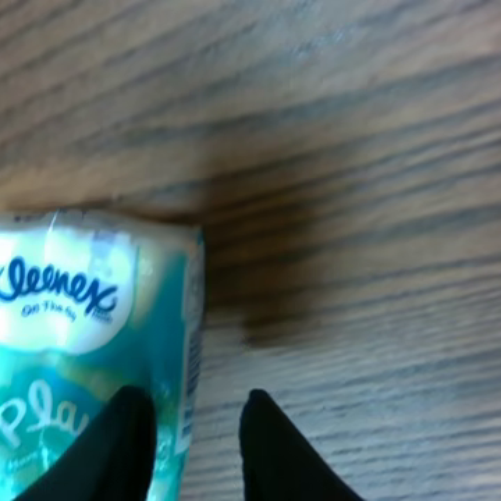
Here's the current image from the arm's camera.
How far apart are the jaw tips and the teal packet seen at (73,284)? No need to be exact. -> 4 cm from the fingertips.
